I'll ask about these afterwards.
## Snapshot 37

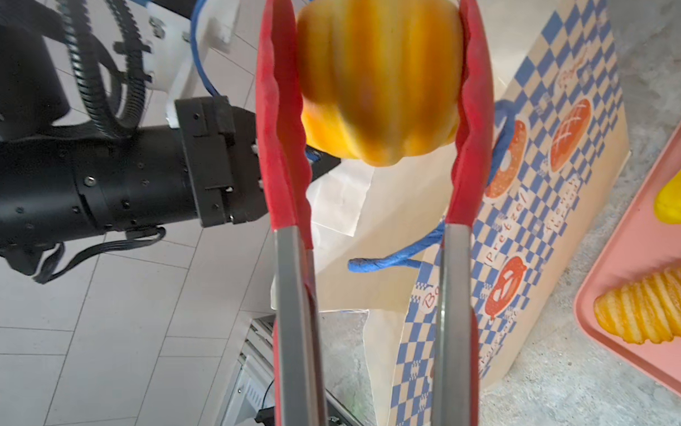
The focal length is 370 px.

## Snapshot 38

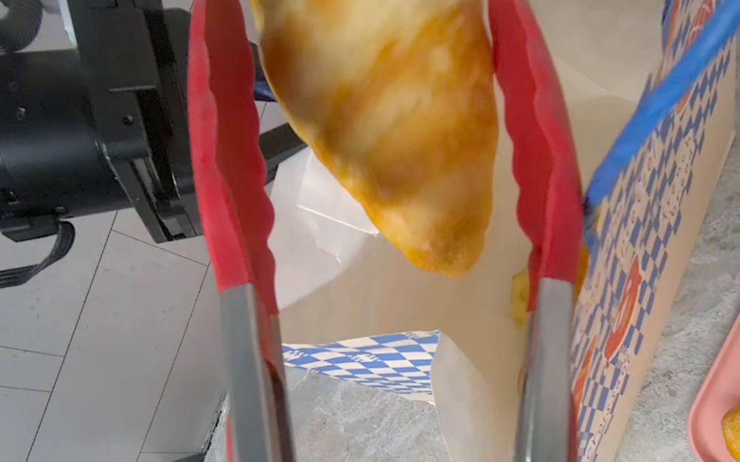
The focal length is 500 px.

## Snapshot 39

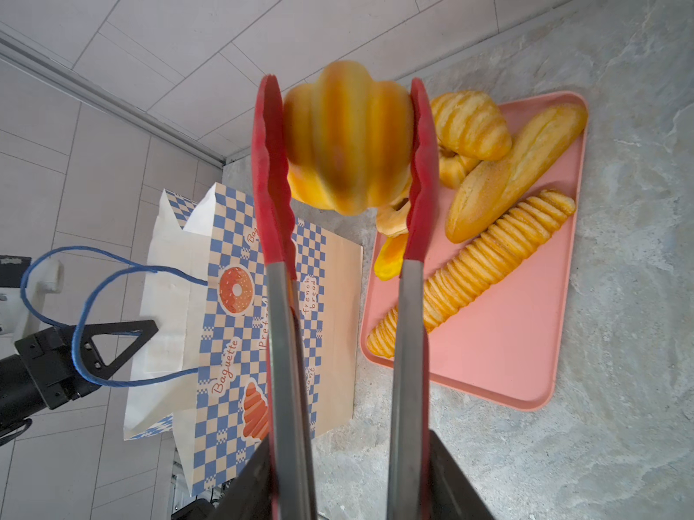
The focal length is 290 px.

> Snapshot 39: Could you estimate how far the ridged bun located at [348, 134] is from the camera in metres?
Roughly 0.108 m
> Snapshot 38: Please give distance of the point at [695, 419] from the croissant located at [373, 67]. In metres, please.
Roughly 0.339 m
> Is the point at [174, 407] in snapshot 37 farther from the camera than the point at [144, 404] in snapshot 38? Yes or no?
Yes
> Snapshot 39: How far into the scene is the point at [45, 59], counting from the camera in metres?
Roughly 0.577 m
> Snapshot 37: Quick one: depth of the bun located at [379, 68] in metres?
Roughly 0.114 m
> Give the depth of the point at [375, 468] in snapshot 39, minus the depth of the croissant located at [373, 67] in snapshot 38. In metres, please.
0.308 m
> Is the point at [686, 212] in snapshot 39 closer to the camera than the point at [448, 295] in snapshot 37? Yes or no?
No
